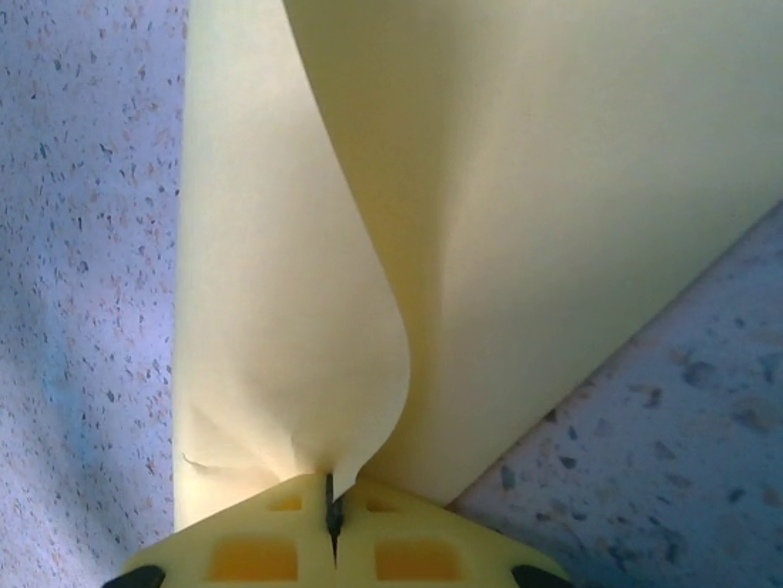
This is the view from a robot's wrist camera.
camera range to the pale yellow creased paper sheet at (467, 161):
7 centimeters.
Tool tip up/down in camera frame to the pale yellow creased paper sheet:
Up.
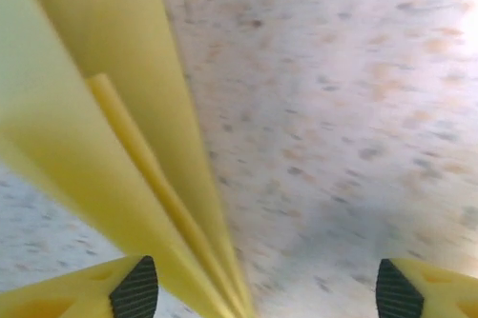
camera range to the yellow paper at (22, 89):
13 centimeters.
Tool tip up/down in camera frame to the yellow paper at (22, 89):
Up.
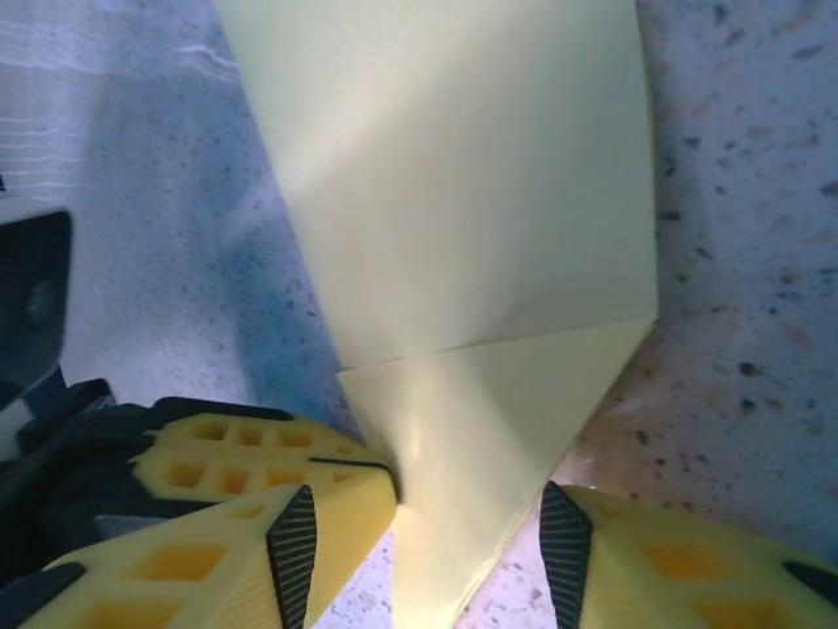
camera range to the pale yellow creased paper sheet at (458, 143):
10 centimeters.
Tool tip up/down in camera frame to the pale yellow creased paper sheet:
Up.
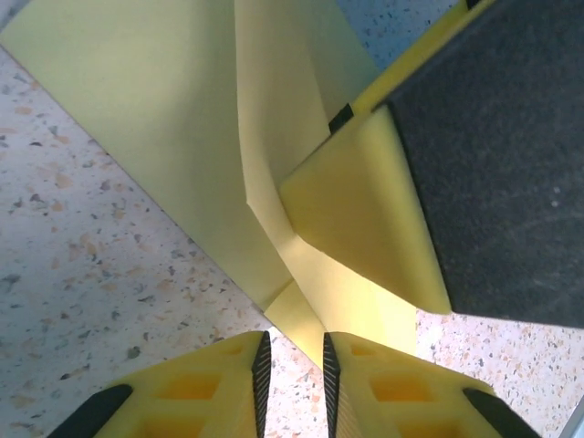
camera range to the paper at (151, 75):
10 centimeters.
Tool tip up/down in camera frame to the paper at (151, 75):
Up.
